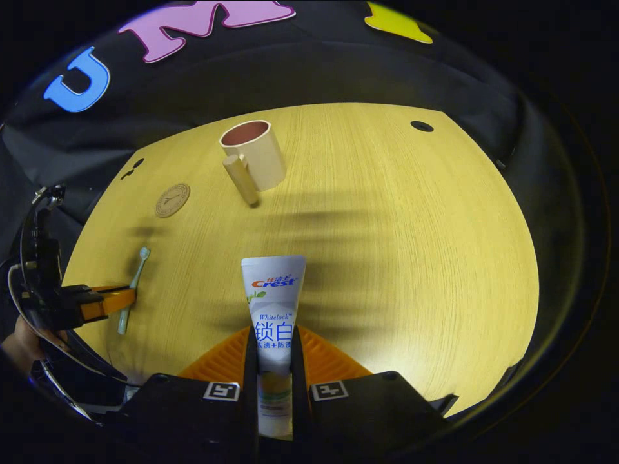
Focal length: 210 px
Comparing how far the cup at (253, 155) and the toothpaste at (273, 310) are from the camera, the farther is the cup.
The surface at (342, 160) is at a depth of 13.4in.
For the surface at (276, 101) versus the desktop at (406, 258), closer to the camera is the desktop at (406, 258).
